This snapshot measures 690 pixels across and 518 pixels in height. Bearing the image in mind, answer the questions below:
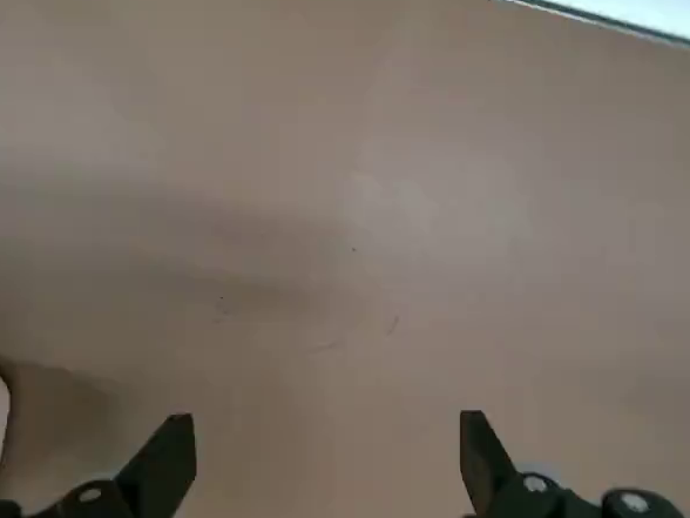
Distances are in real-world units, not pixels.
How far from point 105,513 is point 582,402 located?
0.44 meters

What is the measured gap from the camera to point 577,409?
426 mm

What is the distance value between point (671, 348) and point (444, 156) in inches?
11.29

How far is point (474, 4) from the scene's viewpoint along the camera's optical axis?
1.297 feet

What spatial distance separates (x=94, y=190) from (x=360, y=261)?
0.26m

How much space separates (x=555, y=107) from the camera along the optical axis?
1.319ft

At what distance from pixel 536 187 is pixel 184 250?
1.078ft

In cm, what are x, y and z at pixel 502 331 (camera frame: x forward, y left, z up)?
(41.8, -14.7, -6.8)

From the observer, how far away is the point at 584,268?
1.358 ft

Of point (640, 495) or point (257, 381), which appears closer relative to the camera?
point (640, 495)

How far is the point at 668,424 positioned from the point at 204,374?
0.45 m

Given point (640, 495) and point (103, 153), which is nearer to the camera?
point (640, 495)

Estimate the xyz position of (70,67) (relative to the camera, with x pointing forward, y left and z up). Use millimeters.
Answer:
(415, 249, 174)

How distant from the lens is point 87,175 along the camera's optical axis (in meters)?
0.43

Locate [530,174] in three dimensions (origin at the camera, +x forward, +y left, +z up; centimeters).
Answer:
(40.5, -16.8, 7.6)

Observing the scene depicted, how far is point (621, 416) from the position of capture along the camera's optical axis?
428 millimetres

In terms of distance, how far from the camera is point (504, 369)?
16.57 inches

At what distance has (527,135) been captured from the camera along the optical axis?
0.40 meters

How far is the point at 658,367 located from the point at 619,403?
5.2 centimetres

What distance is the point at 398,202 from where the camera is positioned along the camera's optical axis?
1.335ft
